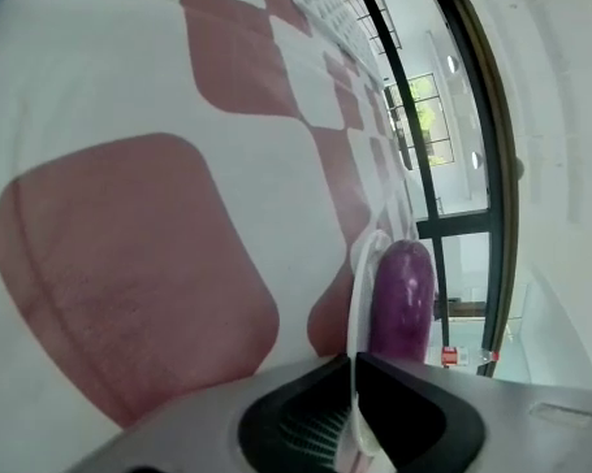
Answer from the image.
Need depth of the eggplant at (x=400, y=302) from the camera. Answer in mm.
116 millimetres
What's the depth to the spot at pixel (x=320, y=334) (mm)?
96 millimetres
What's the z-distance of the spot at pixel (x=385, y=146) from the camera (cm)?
27.2 centimetres
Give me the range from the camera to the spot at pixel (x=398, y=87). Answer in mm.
407 millimetres
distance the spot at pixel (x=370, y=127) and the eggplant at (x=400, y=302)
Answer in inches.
8.4 inches
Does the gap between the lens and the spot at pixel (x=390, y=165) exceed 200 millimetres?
yes
